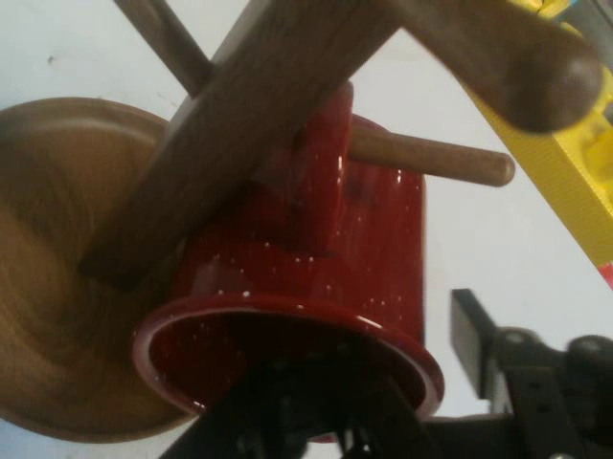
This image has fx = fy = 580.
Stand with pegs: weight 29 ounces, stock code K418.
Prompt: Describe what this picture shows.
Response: A shiny red mug hangs on a brown wooden stand with pegs and a round base, with a yellow object at the right and dark gripper parts at the bottom.

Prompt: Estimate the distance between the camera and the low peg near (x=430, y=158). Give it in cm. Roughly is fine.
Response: approx. 15 centimetres

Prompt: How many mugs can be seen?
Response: There is one mug.

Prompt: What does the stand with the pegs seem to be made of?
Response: It seems to be made of wood.

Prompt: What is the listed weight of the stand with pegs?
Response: 29 ounces

